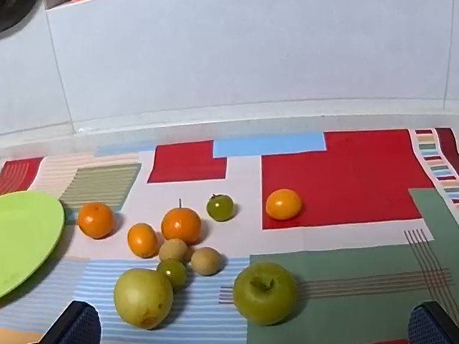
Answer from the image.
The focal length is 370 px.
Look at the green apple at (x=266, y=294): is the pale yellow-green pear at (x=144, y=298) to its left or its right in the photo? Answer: left
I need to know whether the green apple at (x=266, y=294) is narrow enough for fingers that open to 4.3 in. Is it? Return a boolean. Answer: true
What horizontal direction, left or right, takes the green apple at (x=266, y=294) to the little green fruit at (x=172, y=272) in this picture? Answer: left
